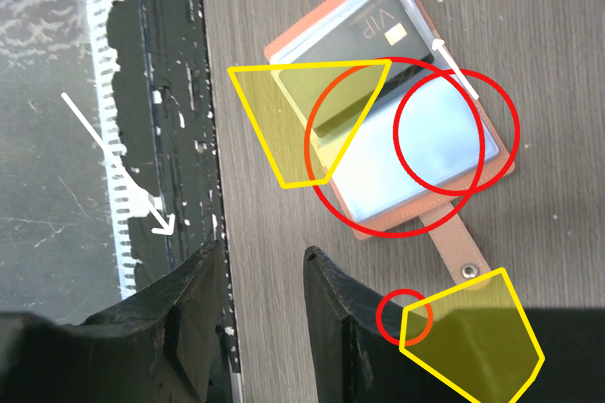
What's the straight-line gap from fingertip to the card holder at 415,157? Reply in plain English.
Estimated at 5.4 inches.
